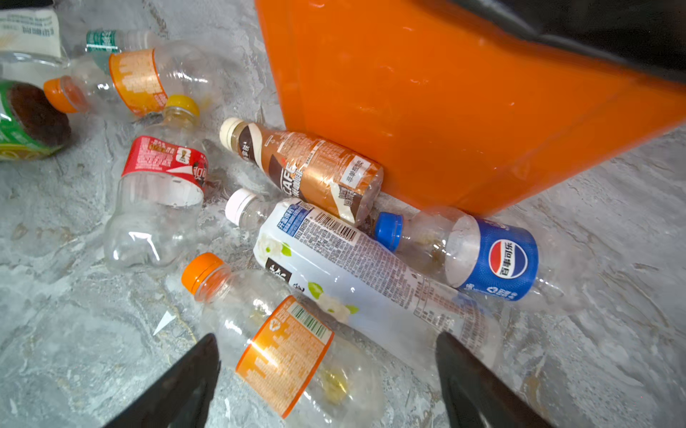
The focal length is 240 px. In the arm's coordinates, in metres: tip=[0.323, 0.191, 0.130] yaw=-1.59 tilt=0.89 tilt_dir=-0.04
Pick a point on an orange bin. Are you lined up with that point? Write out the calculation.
Orange bin: at (482, 115)
Spot straight below the gripper: (321, 337)
Error right in the picture: about 0.087 m
Error up in the picture: about 0.105 m
Picture right, in the arm's axes = (cos(yaw), sin(yaw)) = (cos(-1.59), sin(-1.59)) = (-0.019, -1.000)
Picture up, in the arm's axes = (-sin(yaw), cos(yaw)) = (1.000, -0.019)
Move = error right * picture right + error up * picture up = 0.087 * (-0.019, -1.000) + 0.105 * (1.000, -0.019) = (0.103, -0.089) m
Goal = tip + move = (0.323, 0.191) + (0.103, -0.089) = (0.426, 0.102) m
Length of the move = sqrt(0.103^2 + (-0.089)^2) = 0.136 m
Lined up (within 0.02 m)? 0.136 >= 0.02, so no
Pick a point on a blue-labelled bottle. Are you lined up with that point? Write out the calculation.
Blue-labelled bottle: at (477, 254)
Spot straight below the gripper: (321, 337)
Error right in the picture: about 0.114 m
Error up in the picture: about 0.049 m
Picture right, in the arm's axes = (cos(yaw), sin(yaw)) = (cos(-1.59), sin(-1.59)) = (-0.019, -1.000)
Picture up, in the arm's axes = (-sin(yaw), cos(yaw)) = (1.000, -0.019)
Move = error right * picture right + error up * picture up = 0.114 * (-0.019, -1.000) + 0.049 * (1.000, -0.019) = (0.047, -0.115) m
Goal = tip + move = (0.323, 0.191) + (0.047, -0.115) = (0.370, 0.076) m
Length of the move = sqrt(0.047^2 + (-0.115)^2) = 0.124 m
Lined up (within 0.02 m)? 0.124 >= 0.02, so no
